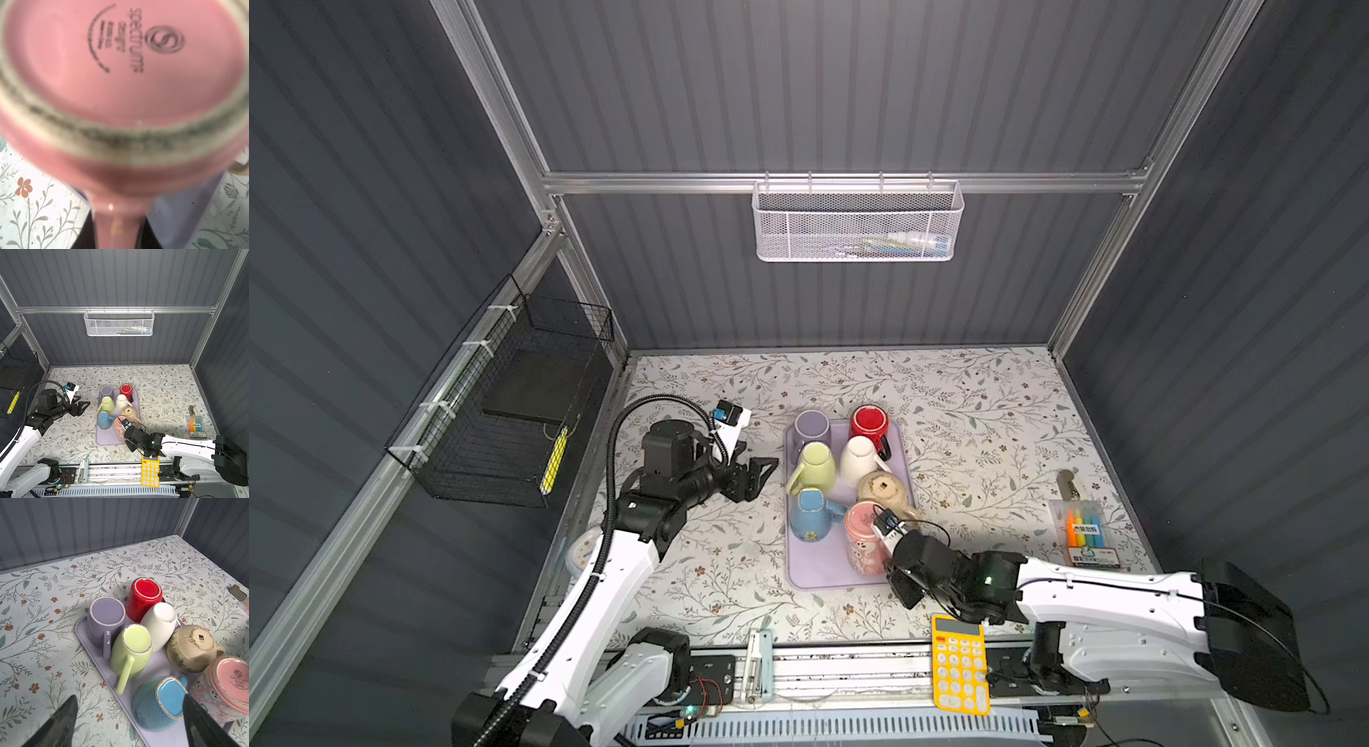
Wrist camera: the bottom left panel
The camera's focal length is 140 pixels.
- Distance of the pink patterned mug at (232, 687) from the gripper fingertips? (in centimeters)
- ~19.7 centimeters
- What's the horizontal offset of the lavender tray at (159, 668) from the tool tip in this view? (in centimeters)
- Right by 7.3 centimeters
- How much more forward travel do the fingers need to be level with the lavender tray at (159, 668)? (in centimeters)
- ~19.2 centimeters
